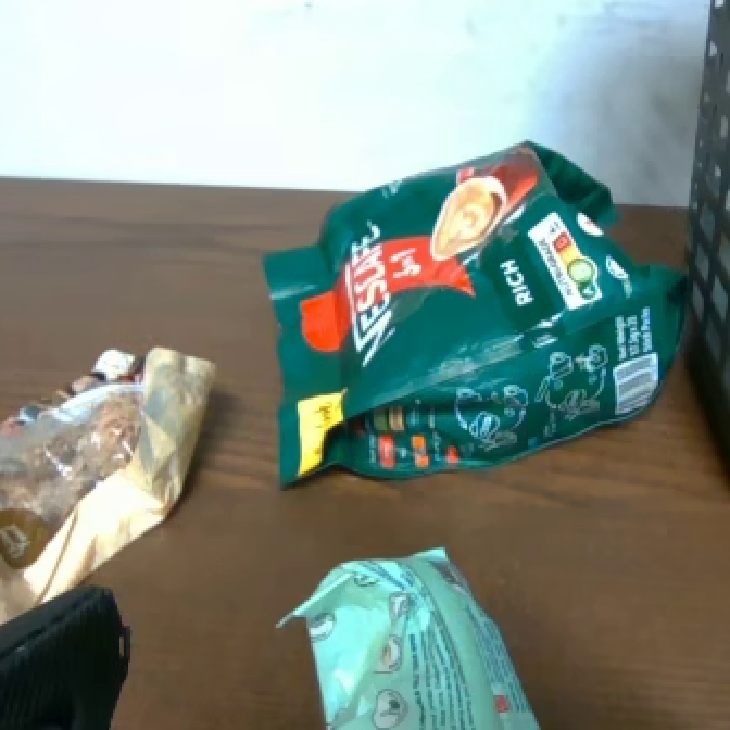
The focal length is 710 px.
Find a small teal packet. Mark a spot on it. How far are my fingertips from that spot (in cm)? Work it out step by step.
Where the fingertips would meet: at (456, 628), depth ≈ 9.5 cm
Small teal packet: at (426, 707), depth ≈ 20.1 cm
Ahead = object depth - fingertip depth = 20.1 - 9.5 = 10.6 cm
Right of the fingertips ≈ -0.9 cm
Down from the fingertips ≈ 6.0 cm
Total distance = √(ahead² + right² + down²) = √(10.6² + (-0.9)² + 6.0²) = 12.2 cm
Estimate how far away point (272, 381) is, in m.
0.397
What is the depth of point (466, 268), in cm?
33.1
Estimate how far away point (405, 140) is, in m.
0.587
